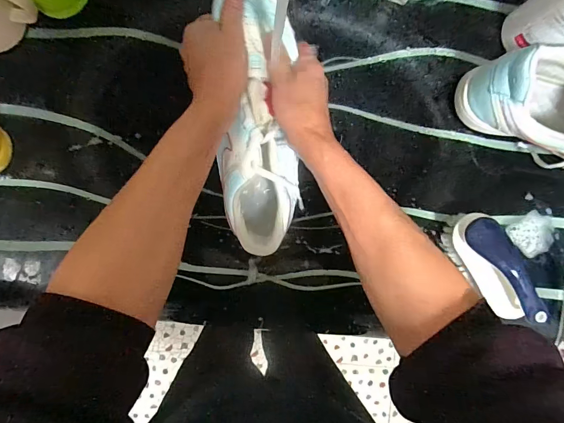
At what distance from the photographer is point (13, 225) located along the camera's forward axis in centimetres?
42.2

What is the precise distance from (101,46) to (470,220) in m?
0.50

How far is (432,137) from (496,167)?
8.9 centimetres

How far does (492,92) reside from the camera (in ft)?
1.28

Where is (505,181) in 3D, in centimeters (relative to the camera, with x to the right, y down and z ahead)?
(28.8, -4.0, 47.1)

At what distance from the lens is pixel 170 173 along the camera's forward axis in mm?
290

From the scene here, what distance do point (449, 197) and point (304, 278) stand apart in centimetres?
22.4

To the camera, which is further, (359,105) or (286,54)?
(359,105)

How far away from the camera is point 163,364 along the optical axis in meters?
1.19

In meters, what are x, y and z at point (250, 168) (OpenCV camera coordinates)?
(-0.034, -0.046, 0.375)

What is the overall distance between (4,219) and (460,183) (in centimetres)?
58.9

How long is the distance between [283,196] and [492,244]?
23.8cm

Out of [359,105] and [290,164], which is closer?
[290,164]

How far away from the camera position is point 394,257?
1.014 ft

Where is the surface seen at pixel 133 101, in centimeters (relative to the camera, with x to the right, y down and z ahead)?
(-20.1, -14.9, 46.1)

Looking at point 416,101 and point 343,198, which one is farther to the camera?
point 416,101

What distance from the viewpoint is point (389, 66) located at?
469mm

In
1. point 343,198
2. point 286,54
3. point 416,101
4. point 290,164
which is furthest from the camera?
point 416,101

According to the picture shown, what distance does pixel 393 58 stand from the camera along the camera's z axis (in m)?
0.46

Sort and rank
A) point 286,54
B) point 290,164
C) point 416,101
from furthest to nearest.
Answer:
point 416,101, point 290,164, point 286,54

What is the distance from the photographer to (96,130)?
43.5cm

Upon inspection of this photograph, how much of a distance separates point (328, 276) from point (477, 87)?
0.28 m

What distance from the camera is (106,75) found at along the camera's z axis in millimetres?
444
